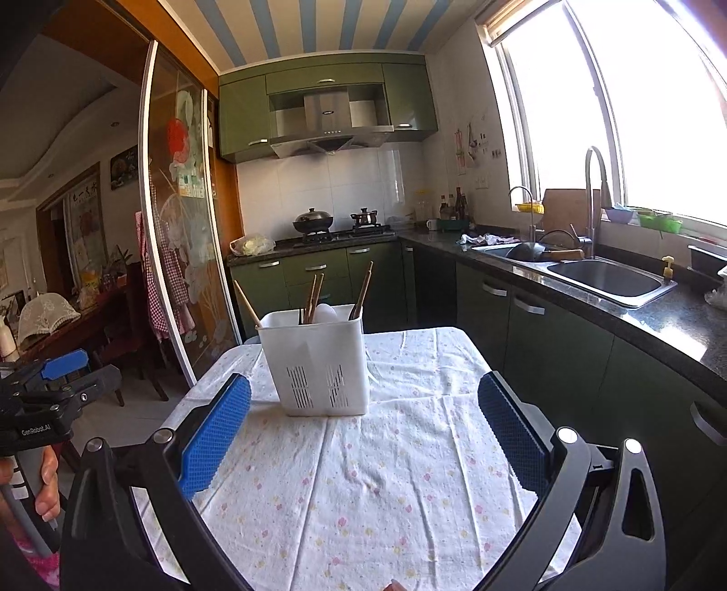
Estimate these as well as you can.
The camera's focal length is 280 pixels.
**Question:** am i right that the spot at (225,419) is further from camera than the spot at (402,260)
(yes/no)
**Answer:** no

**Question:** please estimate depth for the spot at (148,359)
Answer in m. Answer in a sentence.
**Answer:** From the lens, the spot at (148,359) is about 1.5 metres away.

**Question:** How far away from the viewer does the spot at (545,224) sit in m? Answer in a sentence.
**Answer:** The depth of the spot at (545,224) is 1.1 metres.

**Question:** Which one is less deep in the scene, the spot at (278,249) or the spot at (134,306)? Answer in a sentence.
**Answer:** In this photo, of the spot at (278,249) and the spot at (134,306), the one closer to the camera is the spot at (134,306).

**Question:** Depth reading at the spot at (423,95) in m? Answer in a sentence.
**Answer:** The z-distance from the camera to the spot at (423,95) is 1.8 metres.

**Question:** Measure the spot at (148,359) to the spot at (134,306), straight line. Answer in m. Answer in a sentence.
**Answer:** Between the spot at (148,359) and the spot at (134,306), the distance is 0.4 metres.

